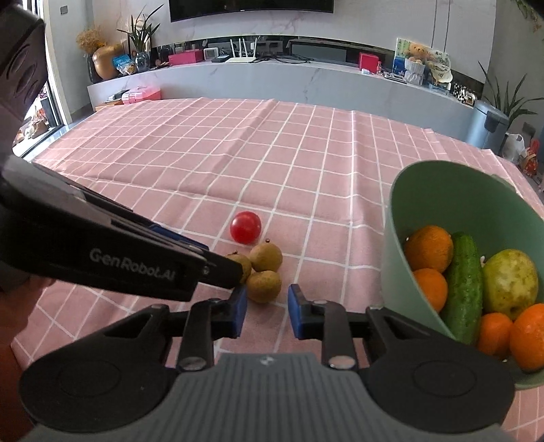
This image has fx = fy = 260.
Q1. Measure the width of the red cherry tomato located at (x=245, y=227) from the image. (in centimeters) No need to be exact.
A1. 3 cm.

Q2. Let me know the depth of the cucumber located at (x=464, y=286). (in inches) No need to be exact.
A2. 6 in.

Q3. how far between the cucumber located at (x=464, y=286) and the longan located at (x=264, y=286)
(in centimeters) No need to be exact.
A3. 15 cm.

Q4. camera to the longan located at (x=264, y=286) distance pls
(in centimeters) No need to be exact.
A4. 17 cm.

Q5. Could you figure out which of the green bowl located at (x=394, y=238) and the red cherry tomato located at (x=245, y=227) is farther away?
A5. The red cherry tomato.

